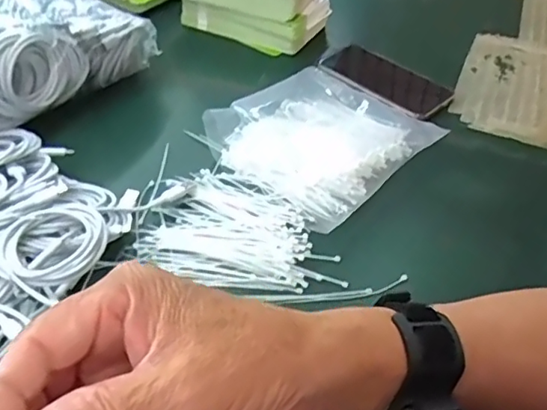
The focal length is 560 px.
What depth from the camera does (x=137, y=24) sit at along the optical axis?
0.608 meters

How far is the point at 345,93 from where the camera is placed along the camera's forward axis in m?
0.620

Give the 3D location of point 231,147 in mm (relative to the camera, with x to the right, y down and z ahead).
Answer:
(-41, -57, 553)

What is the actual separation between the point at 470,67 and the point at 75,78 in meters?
0.460

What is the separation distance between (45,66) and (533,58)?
0.564 meters

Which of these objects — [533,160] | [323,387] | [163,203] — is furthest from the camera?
[533,160]

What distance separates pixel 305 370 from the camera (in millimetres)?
238

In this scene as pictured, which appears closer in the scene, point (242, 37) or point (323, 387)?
point (323, 387)

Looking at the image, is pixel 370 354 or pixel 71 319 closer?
pixel 71 319

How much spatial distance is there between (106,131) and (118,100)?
0.042m

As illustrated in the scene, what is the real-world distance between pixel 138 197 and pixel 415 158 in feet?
0.898

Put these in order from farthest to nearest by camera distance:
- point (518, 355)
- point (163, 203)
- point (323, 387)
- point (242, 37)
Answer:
point (242, 37), point (163, 203), point (518, 355), point (323, 387)

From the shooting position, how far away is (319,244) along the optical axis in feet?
1.567

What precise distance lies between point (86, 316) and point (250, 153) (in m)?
0.345

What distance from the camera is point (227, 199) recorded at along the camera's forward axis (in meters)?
0.514

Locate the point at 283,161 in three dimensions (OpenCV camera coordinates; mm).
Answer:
(10, -42, 539)

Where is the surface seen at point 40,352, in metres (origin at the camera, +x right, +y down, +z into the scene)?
(-0.087, 0.055, 0.213)

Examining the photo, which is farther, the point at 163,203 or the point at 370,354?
the point at 163,203

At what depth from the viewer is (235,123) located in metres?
0.552

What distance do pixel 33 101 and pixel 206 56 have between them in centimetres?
26.0

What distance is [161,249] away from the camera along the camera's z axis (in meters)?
0.472

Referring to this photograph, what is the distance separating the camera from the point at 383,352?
25.8 cm

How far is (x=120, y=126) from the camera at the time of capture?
2.312 ft
